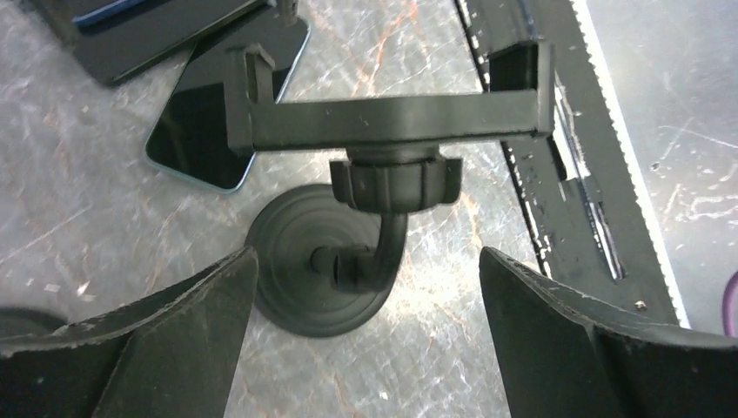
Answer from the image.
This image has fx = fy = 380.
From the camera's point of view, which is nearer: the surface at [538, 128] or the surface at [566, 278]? the surface at [538, 128]
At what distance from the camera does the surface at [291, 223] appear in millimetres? about 272 millimeters
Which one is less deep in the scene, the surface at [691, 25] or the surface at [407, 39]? the surface at [407, 39]
